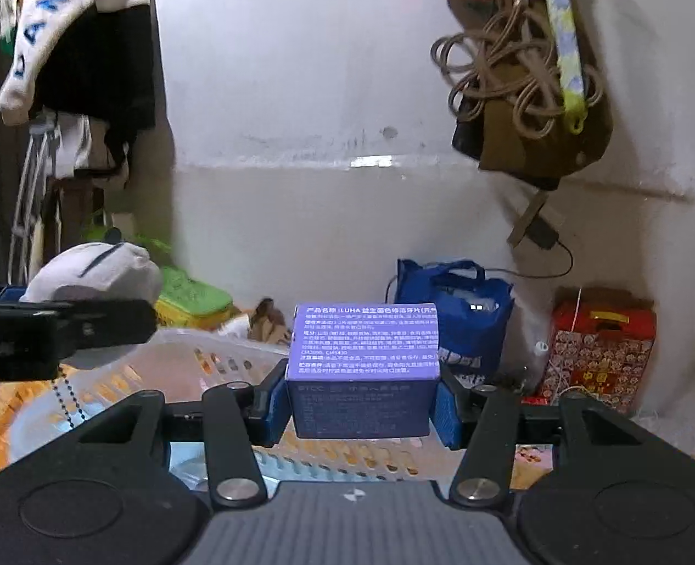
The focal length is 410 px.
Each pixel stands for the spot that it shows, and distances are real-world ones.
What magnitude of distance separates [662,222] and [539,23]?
53.8cm

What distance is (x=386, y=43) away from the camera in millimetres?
808

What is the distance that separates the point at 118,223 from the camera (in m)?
1.006

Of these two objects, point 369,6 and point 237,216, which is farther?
point 237,216

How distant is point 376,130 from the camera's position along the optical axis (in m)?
0.878

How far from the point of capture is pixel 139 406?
8.3 centimetres

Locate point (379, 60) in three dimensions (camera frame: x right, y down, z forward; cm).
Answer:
(6.8, -50.1, 82.6)

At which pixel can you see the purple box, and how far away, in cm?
[363, 365], 12.1 cm

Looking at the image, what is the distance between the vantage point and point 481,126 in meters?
0.616

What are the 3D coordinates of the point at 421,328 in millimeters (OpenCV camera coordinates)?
(24, 15, 129)

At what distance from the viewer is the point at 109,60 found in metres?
0.831

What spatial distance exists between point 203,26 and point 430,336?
3.788ft

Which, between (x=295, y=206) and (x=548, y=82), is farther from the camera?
(x=295, y=206)

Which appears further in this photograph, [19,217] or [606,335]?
[19,217]

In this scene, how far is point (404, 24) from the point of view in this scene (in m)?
0.782

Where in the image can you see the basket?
[234,376]

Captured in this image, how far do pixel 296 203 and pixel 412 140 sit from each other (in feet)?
1.040

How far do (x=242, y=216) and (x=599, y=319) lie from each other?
35.95 inches

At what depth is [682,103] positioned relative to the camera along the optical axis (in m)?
0.619
